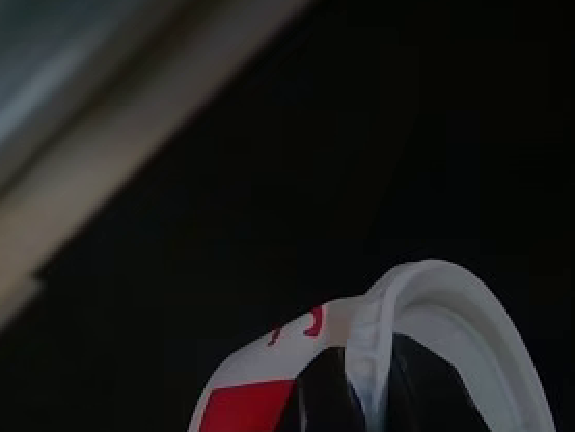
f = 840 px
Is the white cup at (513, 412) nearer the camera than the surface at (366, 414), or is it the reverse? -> surface at (366, 414)
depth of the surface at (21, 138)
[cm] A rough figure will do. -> 58
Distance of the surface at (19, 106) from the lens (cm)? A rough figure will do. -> 58
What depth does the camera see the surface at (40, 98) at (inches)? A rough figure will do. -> 23
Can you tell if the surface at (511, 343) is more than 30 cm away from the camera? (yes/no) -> No
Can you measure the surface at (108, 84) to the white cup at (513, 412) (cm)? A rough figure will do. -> 52
